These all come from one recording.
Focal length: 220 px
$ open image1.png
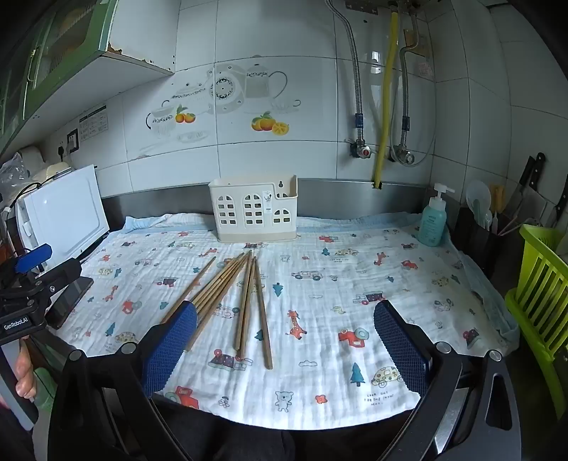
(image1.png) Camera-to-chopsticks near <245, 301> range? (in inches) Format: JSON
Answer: {"answer_in": 13.3}
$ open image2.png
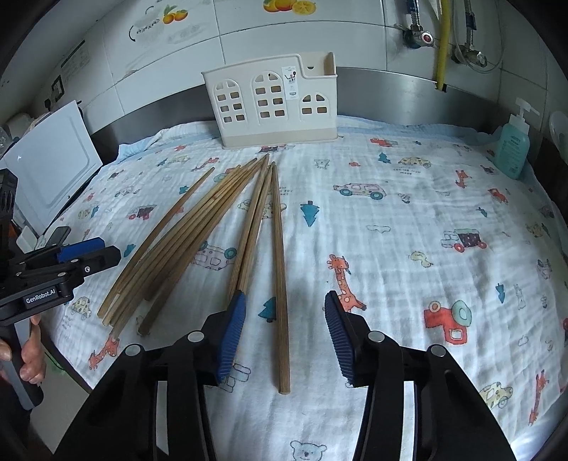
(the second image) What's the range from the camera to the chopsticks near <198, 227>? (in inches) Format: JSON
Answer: {"answer_in": 8.0}
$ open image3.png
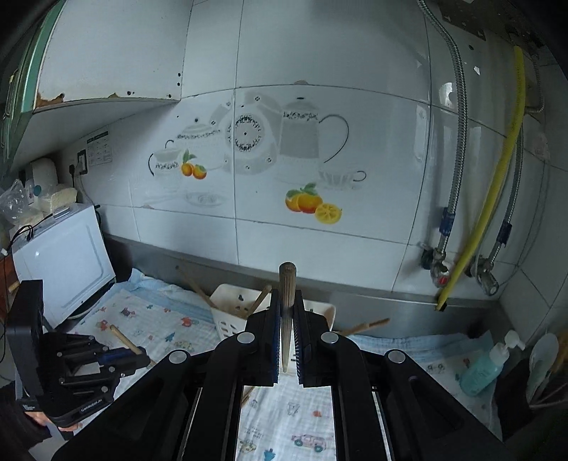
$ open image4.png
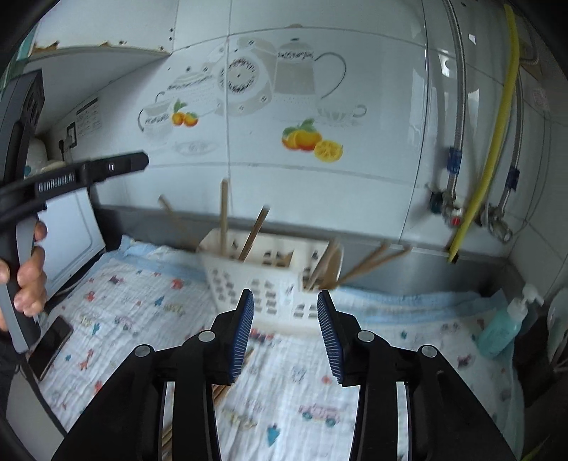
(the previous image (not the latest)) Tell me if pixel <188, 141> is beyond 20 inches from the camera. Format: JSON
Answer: {"answer": false}
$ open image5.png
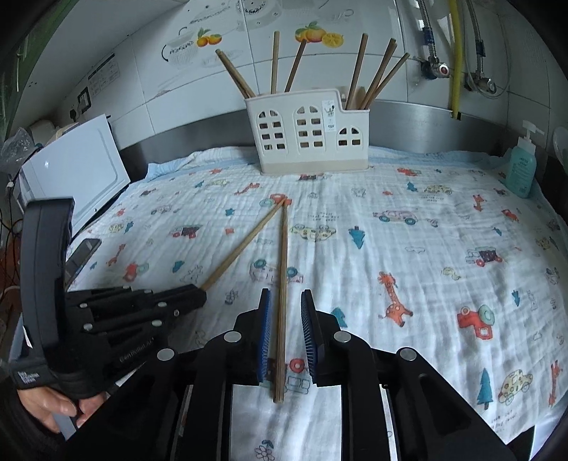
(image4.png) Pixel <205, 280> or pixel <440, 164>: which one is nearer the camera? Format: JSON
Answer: {"answer": "pixel <440, 164>"}
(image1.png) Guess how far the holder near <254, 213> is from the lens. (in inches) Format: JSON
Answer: {"answer_in": 18.7}
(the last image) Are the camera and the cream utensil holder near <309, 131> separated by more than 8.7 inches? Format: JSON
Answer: {"answer": true}
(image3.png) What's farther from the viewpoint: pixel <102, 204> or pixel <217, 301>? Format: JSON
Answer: {"answer": "pixel <102, 204>"}
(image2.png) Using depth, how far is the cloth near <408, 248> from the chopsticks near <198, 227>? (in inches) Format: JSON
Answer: {"answer_in": 7.6}
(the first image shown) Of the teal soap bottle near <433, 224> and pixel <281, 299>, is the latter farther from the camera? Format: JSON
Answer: {"answer": false}
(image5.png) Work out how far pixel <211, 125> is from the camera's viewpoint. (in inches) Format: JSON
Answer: {"answer_in": 17.6}
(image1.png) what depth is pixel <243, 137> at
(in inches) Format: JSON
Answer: {"answer_in": 21.3}
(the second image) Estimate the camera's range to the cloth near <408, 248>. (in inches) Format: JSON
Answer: {"answer_in": 6.3}
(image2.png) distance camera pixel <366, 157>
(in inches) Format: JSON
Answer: {"answer_in": 10.4}
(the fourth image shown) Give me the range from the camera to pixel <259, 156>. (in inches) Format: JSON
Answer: {"answer_in": 13.9}
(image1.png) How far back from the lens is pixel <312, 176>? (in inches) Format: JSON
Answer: {"answer_in": 23.4}
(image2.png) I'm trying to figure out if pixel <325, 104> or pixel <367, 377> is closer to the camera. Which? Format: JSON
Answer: {"answer": "pixel <367, 377>"}
